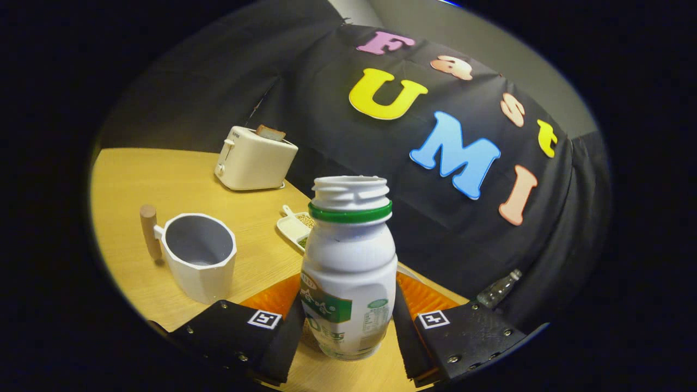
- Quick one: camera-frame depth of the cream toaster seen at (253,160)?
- around 417 mm
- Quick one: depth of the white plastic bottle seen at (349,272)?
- around 79 mm
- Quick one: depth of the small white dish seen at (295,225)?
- around 414 mm
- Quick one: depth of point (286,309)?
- around 82 mm
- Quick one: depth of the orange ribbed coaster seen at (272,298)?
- around 92 mm
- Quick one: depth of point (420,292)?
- around 102 mm
